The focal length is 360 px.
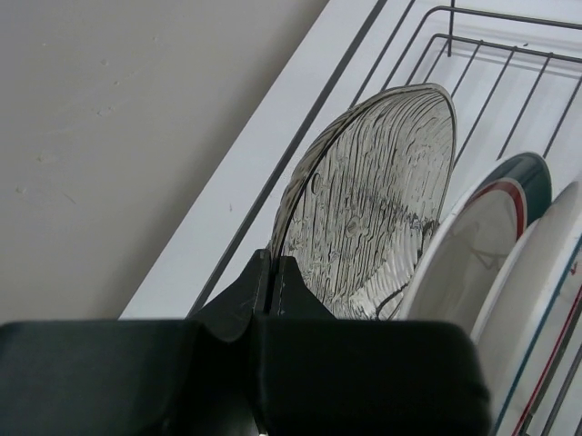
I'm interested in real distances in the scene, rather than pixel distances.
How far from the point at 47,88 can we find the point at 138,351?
31.3 cm

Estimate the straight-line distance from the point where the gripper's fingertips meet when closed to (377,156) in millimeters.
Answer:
74

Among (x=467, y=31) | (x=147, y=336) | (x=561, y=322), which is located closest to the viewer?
(x=147, y=336)

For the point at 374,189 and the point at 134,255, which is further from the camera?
the point at 134,255

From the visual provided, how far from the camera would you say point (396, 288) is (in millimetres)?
216

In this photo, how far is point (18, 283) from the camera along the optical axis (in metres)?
0.314

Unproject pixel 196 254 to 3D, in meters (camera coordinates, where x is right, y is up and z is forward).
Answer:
(-0.103, -0.037, 0.391)

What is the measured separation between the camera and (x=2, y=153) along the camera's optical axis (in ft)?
0.861

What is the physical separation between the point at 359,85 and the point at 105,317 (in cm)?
38.6

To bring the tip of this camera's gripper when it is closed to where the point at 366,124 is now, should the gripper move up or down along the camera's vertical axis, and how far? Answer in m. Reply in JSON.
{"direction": "up", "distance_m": 0.060}

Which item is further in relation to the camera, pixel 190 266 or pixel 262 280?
pixel 190 266

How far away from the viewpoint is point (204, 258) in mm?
386

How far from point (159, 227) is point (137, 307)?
0.093 metres

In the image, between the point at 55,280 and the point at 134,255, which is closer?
the point at 55,280

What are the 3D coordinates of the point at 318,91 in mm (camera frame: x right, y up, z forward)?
(32, 150, 410)

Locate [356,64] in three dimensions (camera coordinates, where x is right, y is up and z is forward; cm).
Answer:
(7.5, 17.8, 40.3)

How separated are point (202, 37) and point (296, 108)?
0.123 metres

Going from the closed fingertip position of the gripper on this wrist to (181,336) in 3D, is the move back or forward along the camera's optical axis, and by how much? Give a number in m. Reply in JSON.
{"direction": "back", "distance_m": 0.111}

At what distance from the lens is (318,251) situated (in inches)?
6.78

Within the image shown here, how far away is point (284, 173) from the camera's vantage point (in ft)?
1.274

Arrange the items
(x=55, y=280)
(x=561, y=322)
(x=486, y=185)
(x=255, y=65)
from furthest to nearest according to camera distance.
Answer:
(x=255, y=65)
(x=55, y=280)
(x=561, y=322)
(x=486, y=185)

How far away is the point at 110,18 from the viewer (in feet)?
0.931

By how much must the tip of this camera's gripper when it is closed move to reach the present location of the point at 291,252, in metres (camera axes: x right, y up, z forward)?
(0.006, 0.003, 0.006)

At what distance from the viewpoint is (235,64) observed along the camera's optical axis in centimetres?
41.2

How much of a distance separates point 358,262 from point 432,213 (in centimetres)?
6.3

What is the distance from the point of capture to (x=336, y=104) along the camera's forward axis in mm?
395

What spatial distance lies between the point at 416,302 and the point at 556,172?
0.250 metres
